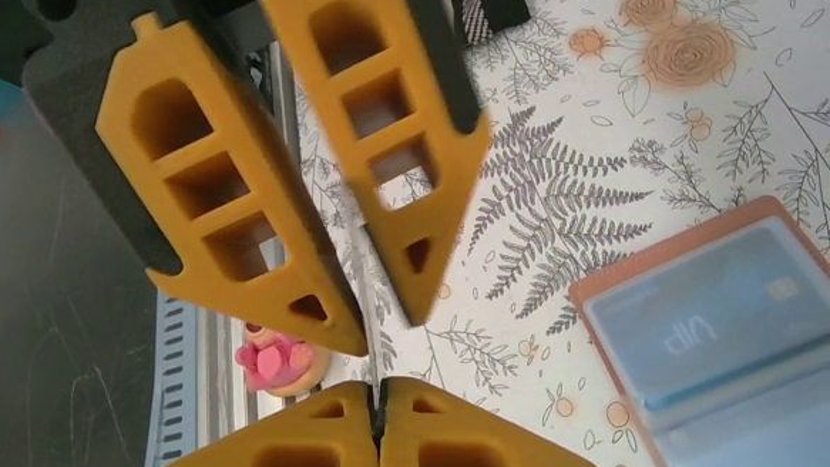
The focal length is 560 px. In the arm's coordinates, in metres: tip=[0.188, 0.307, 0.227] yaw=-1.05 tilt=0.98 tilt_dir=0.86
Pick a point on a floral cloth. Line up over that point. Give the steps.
Floral cloth: at (657, 98)
Where the gripper would land: (582, 447)
Gap right in the picture ≈ 0.068 m
Gap up in the picture ≈ 0.174 m
Picture right, in the arm's axes = (cos(yaw), sin(yaw)) = (cos(-1.05), sin(-1.05)) = (0.498, -0.867)
Picture up, in the arm's axes = (-sin(yaw), cos(yaw)) = (0.867, 0.498)
Move = gap right · picture right + gap up · picture up = 0.068 · (0.498, -0.867) + 0.174 · (0.867, 0.498) = (0.185, 0.028) m
Target = tip + move = (0.188, 0.307) + (0.185, 0.028) = (0.373, 0.335) m
Length of the move = √(0.185² + 0.028²) = 0.187 m
Lined up before moving (within 0.02 m)? 0.187 ≥ 0.02, so no
